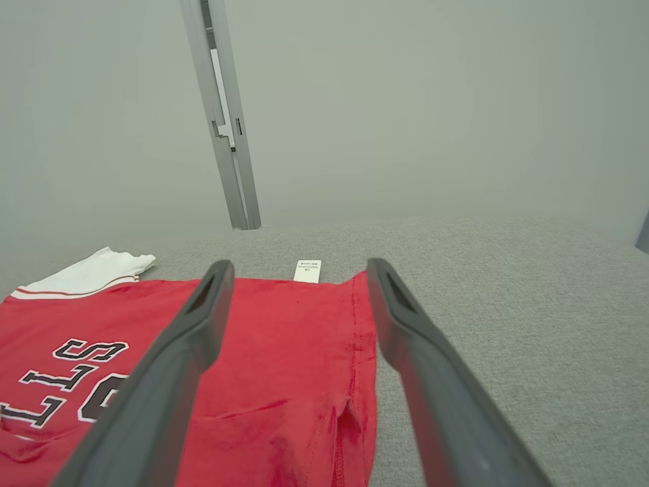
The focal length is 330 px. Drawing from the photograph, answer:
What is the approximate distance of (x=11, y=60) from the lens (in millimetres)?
637

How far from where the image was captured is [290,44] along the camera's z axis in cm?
65.2

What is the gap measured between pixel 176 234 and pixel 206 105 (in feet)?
1.091

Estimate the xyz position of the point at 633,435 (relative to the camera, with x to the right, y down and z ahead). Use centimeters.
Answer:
(18.8, 11.6, 21.3)

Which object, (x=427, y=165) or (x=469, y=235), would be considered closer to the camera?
(x=469, y=235)

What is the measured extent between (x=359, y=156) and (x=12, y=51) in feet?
2.623

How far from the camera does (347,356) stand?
0.263 m

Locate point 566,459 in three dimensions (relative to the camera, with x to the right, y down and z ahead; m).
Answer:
(0.140, 0.126, 0.203)

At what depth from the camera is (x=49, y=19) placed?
0.610m

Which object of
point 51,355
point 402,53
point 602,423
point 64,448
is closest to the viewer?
point 64,448

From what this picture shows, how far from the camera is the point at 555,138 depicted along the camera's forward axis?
75.2 cm

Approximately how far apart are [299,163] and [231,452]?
25.26 inches

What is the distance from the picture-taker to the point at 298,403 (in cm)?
19.8

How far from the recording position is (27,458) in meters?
0.189

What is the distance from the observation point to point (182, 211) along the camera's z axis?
0.809 metres

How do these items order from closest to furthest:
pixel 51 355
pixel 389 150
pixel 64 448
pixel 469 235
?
1. pixel 64 448
2. pixel 51 355
3. pixel 469 235
4. pixel 389 150

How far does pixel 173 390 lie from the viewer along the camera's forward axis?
0.063 meters

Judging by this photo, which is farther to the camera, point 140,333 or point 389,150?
point 389,150

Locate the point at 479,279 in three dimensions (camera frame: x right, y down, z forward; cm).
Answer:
(15.5, 3.6, 35.4)

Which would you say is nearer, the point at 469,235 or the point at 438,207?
the point at 469,235

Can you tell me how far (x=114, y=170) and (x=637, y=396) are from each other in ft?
3.051

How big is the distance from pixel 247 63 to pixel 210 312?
713 millimetres

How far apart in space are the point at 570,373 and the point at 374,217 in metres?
0.592
